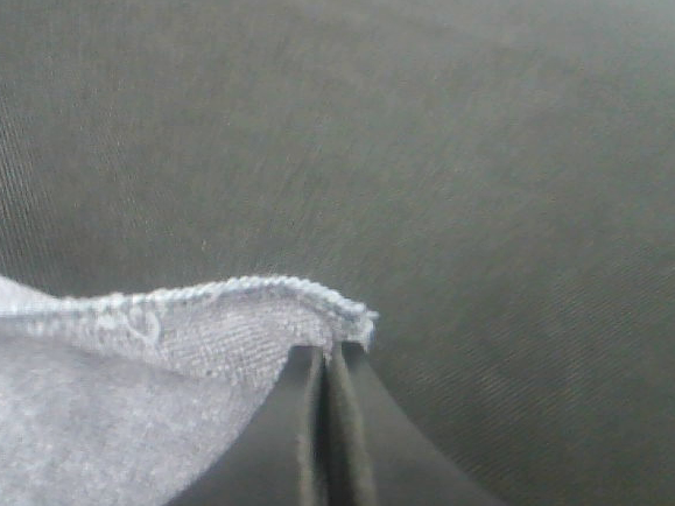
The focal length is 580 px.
Prompt: Tell me by how much the point at (308,377) is farther from the camera than the point at (476,503). Answer in cm. No need to be exact. Answer in JSON.
Response: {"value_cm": 3}

Prompt: camera to the point at (257,463) distance pls
Answer in cm. No need to be exact. Answer in JSON.
Response: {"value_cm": 8}

Prompt: What's the z-distance of the point at (289,483) from the camera? Answer in cm. No need to be exact. Answer in JSON.
Response: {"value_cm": 7}

Prompt: Compute the norm of the vector from the point at (476,503) to the point at (289,483). Answer in cm. No need to be exact. Answer in JSON.
Response: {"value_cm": 2}

Prompt: Now find how far the point at (257,463) is from the point at (308,377). Answer in cm. No need to be exact. Answer in JSON.
Response: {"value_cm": 3}

